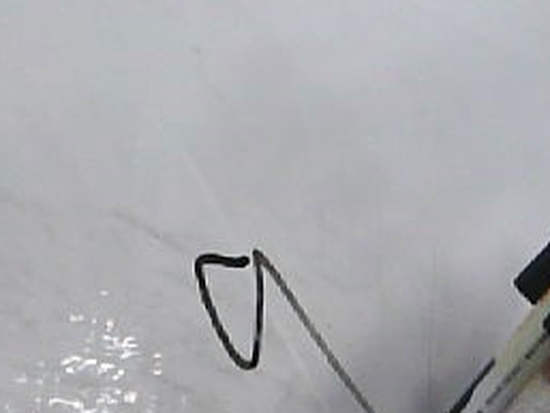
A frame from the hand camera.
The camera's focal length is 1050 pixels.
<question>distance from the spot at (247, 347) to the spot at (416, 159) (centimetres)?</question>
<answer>approximately 13 cm</answer>
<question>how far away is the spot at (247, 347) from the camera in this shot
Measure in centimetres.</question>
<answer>approximately 35 cm</answer>
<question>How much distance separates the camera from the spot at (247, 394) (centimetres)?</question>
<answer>approximately 35 cm</answer>
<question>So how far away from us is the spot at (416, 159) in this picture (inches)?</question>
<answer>approximately 17 in</answer>
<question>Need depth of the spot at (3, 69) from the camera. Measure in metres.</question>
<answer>approximately 0.32 m</answer>
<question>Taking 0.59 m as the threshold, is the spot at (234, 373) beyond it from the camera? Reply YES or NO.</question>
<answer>NO</answer>
